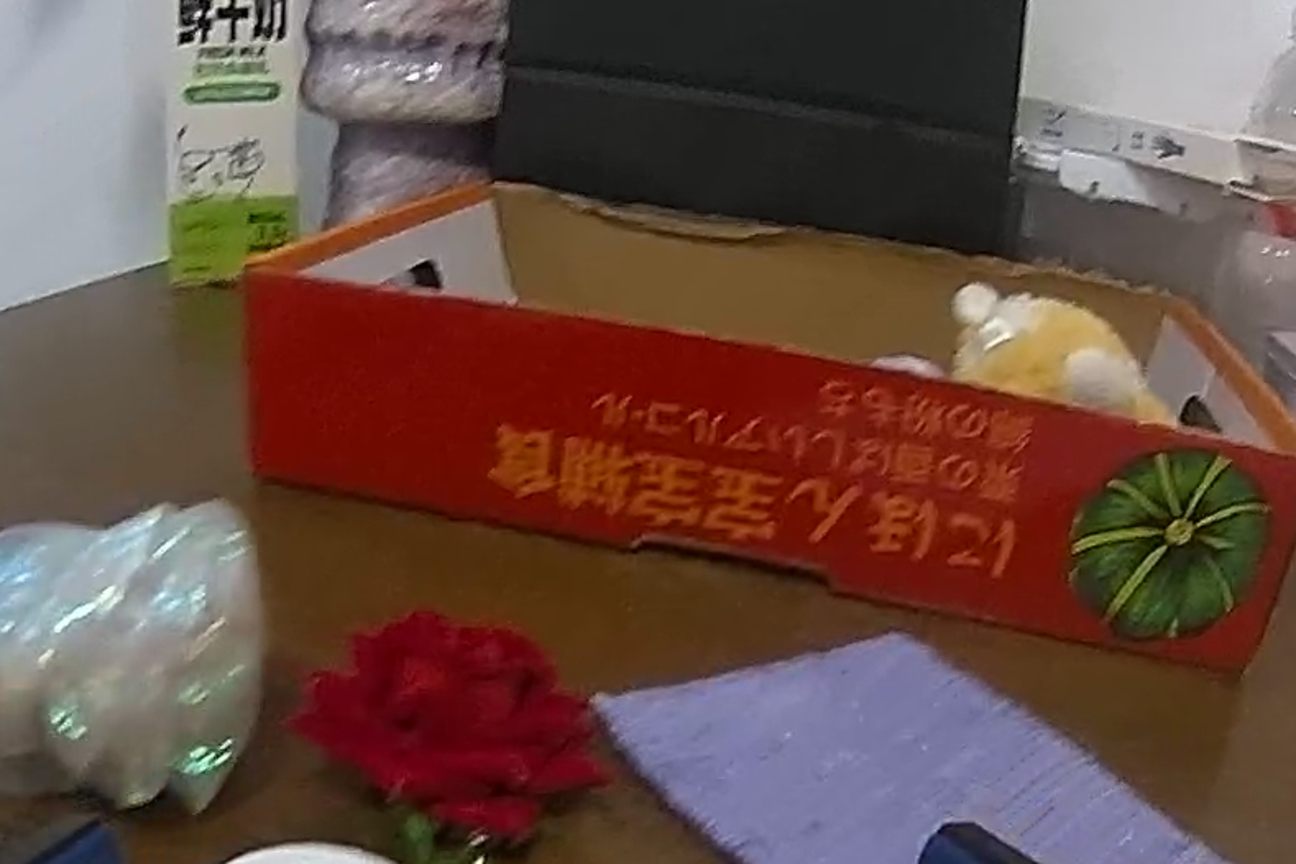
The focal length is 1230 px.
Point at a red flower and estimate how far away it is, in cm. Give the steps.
Location: (452, 723)
Opposite edges: (352, 641), (564, 800)
Apparent size = sqrt((564 - 352)^2 + (800 - 641)^2) = 265 px
Actual size ≈ 5.3 cm
Depth = focal length * actual size / apparent size = 1230 * 5.3 / 265 = 24.6 cm
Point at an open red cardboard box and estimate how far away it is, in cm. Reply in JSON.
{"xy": [769, 493], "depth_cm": 34.5}
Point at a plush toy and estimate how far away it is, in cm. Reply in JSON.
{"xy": [1057, 353], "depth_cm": 31.7}
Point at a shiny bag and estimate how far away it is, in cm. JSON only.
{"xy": [104, 657], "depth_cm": 21.0}
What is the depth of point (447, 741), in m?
0.230
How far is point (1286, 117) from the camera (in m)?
0.506
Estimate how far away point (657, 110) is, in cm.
56.5
